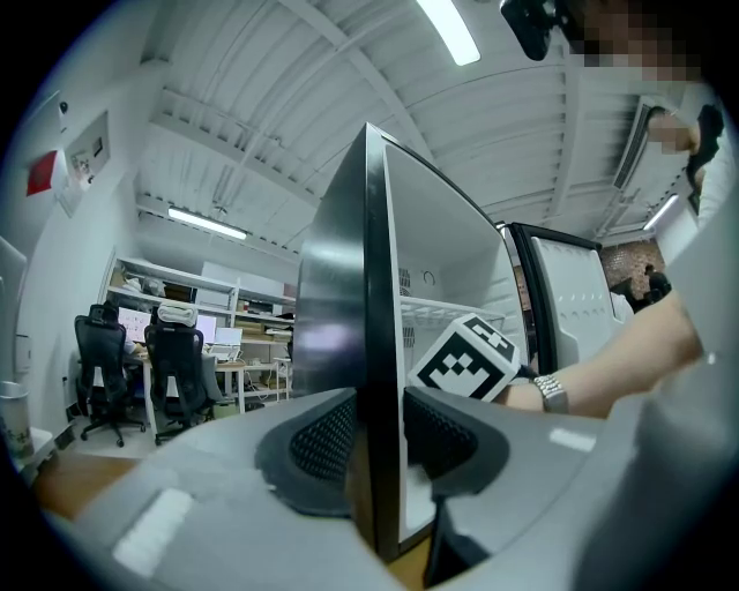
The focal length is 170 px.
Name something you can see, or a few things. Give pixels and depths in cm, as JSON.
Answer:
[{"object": "fridge", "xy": [377, 287], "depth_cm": 11.3}]

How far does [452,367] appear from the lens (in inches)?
5.05

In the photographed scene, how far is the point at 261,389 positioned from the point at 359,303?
3511 mm

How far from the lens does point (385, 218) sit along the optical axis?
13.4 centimetres

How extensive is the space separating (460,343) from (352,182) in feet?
0.594

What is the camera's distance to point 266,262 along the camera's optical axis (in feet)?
11.204

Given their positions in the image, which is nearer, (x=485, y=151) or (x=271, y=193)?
(x=485, y=151)

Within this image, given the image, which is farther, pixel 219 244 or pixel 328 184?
pixel 219 244

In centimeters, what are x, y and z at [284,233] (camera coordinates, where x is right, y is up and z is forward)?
(-171.4, 125.9, 294.1)

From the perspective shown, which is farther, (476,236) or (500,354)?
(476,236)

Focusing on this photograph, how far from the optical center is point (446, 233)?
365 millimetres

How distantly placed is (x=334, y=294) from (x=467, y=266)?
1.389 feet

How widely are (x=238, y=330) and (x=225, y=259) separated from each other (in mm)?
1966

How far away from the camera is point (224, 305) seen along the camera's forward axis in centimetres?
273.5

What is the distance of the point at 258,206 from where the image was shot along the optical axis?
7.183ft

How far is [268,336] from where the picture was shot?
288.1 cm

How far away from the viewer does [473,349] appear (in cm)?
12.2

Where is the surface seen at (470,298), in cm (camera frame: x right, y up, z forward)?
(25.0, 0.6, 43.1)
